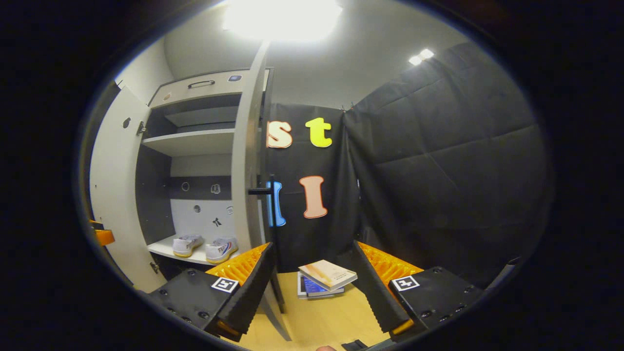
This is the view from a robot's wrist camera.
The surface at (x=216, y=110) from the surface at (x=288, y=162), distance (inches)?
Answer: 25
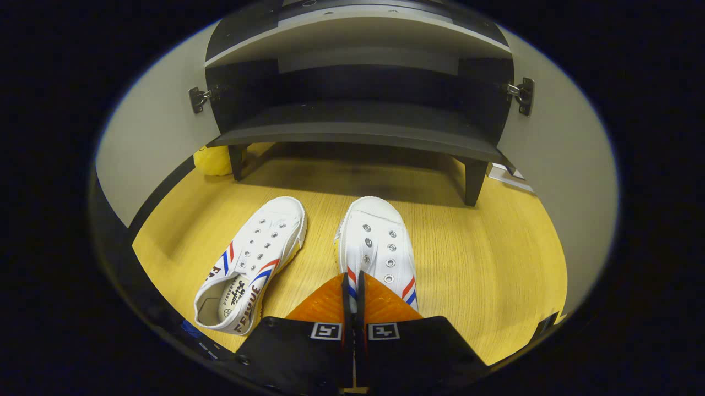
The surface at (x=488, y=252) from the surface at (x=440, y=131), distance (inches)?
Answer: 8
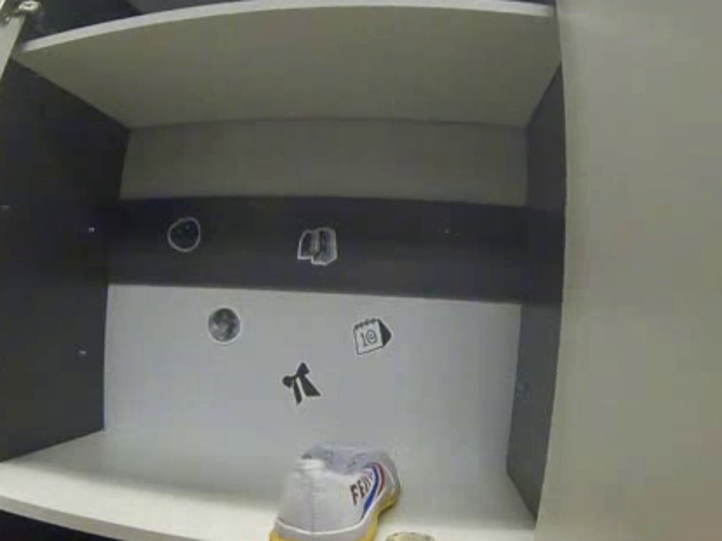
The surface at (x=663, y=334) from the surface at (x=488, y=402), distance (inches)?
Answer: 17
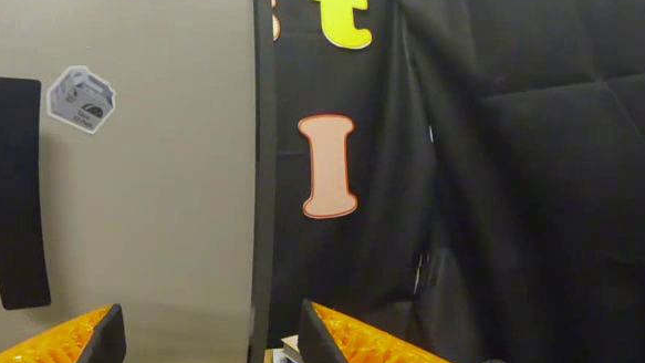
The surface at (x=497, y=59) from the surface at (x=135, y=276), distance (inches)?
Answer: 36
